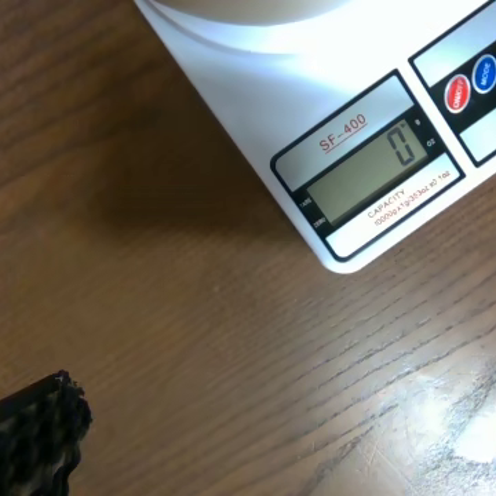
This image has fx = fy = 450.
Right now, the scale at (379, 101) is 5.5 in from the gripper tips.
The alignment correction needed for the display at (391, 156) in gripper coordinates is 1.6 in to the right and 0.9 in up.
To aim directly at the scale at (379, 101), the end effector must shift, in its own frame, up.
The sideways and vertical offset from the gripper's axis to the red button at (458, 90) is 2.7 in to the right and 1.9 in up.
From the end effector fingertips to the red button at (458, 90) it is 6.1 in.
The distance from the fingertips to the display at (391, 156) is 5.1 in.
